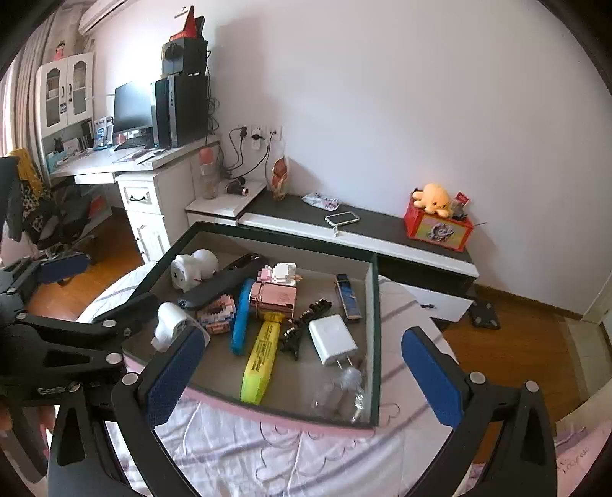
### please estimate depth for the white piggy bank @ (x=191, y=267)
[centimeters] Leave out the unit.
27.3

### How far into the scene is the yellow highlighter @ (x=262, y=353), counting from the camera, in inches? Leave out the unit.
9.2

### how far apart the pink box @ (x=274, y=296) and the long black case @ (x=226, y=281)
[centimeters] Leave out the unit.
6.6

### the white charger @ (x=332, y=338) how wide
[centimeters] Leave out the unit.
4.2

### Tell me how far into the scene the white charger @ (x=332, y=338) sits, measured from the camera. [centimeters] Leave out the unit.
24.6

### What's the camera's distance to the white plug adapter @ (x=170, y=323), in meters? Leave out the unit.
0.206

